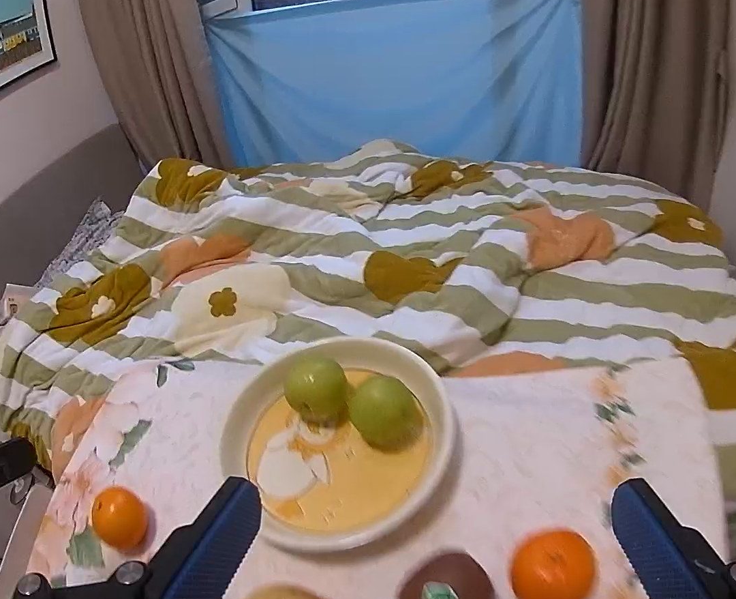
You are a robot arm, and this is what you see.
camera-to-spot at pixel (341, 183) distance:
1108 mm.
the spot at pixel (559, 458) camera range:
289 mm.
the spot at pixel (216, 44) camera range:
1350 mm.
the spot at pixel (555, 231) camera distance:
805 mm.
